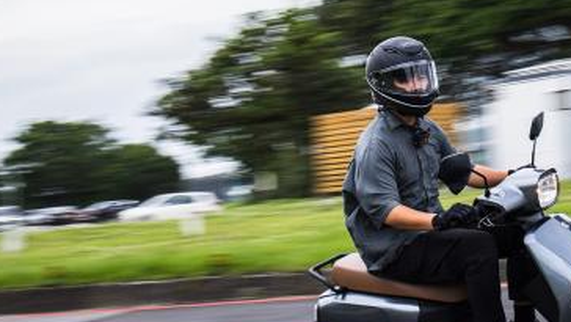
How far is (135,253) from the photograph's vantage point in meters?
17.5

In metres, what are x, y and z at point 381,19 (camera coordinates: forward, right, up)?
(47.11, 3.81, 5.56)

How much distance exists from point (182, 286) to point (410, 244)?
848 centimetres

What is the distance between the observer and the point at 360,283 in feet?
21.1

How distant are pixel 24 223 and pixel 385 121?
173ft

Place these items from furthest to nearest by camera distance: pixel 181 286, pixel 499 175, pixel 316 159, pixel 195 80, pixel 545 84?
pixel 195 80 → pixel 316 159 → pixel 545 84 → pixel 181 286 → pixel 499 175

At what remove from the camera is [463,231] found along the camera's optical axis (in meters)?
5.96

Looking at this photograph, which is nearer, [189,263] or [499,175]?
[499,175]

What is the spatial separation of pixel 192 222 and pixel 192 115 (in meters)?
26.9

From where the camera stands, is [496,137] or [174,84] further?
[174,84]

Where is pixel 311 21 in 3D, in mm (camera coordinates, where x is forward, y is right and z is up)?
(41429, 918, 4792)

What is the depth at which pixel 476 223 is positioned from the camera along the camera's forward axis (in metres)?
5.88

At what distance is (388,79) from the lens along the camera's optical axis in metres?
6.08

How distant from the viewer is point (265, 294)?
13.8 m

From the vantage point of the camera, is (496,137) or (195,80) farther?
(195,80)

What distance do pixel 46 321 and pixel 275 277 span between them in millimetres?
2633

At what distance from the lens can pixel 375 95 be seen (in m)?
6.18

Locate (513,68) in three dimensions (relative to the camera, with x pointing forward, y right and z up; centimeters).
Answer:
(3229, 624, 256)

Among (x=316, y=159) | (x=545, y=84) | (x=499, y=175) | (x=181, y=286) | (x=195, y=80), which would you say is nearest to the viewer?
(x=499, y=175)

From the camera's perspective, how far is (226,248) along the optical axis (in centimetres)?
1676

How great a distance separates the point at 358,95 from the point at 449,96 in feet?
30.1

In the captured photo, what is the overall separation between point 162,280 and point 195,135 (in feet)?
108

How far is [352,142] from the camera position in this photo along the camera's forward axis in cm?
3250
